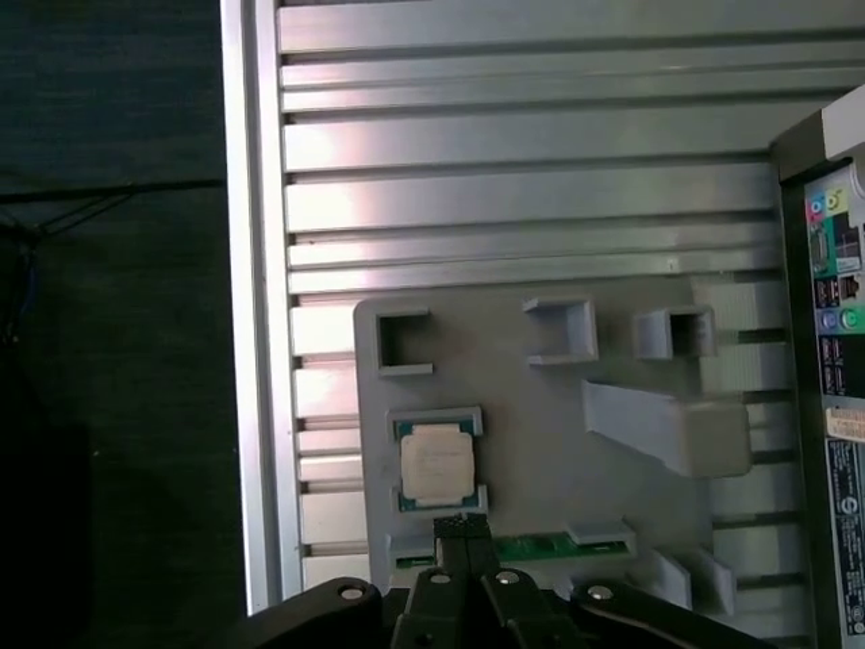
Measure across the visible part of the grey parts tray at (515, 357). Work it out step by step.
Actual size ≈ 18.3 cm
Edge pixels: (546, 285), (562, 575)
Size in the image = √((562 - 546)² + (575 - 285)²) = 290 px
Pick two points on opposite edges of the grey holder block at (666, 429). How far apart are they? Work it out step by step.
Actual size ≈ 2.8 cm
Edge pixels: (662, 462), (671, 395)
Size in the image = √((671 - 662)² + (462 - 395)²) = 68 px
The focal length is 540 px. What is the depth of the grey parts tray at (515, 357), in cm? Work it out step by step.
Distance from the camera = focal length × actual size / size in the image = 540 × 18.3 / 290 = 34.1 cm
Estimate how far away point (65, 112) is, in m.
1.203
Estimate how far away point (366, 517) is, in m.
0.335
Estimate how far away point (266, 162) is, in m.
0.348
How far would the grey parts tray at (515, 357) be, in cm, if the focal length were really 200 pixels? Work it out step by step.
Distance from the camera = focal length × actual size / size in the image = 200 × 18.3 / 290 = 12.6 cm
